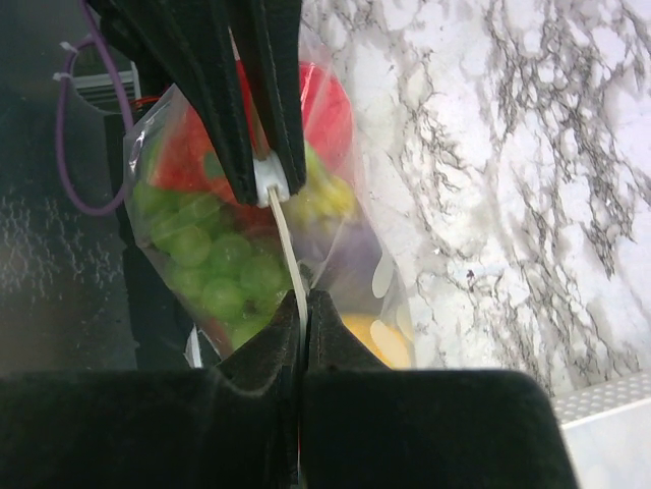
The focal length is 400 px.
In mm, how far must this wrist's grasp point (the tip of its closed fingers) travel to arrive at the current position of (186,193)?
70

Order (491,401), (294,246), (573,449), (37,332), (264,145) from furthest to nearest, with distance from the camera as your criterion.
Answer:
(573,449), (37,332), (294,246), (264,145), (491,401)

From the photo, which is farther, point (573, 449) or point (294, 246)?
point (573, 449)

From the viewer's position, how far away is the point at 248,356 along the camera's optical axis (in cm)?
8.5

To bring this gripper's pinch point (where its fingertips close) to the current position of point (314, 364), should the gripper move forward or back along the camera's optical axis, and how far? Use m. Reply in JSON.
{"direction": "back", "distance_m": 0.070}

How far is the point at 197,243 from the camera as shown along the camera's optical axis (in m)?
0.17

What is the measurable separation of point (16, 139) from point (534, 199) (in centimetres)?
57.3

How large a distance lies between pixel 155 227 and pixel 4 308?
0.34m

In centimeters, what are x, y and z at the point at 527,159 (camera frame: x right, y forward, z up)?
(23.5, 46.8, 10.4)

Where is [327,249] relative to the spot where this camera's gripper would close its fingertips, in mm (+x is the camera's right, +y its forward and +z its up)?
(5, 0, 19)

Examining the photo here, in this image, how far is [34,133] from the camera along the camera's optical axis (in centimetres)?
41.4

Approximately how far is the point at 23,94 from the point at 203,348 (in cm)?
33.0

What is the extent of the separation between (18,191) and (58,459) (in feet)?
1.60

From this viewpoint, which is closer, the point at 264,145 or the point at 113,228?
the point at 264,145

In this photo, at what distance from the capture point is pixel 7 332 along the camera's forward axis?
0.39m

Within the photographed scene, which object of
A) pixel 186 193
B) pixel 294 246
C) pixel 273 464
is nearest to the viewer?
pixel 273 464

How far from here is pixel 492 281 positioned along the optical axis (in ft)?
1.47

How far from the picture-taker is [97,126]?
0.42 metres

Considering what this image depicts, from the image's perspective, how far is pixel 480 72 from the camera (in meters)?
0.47

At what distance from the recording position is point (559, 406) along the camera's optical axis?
0.40 metres

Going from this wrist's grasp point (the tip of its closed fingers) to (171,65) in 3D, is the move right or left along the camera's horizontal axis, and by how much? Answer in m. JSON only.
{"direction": "left", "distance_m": 0.034}

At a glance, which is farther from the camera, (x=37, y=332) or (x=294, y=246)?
(x=37, y=332)

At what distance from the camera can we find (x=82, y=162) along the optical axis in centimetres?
41.6

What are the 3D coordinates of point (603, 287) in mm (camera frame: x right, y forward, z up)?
(321, 460, -47)

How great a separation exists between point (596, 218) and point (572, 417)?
0.773ft

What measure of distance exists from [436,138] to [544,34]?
0.662ft

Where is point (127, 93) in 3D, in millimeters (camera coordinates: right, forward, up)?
(-218, 427, 167)
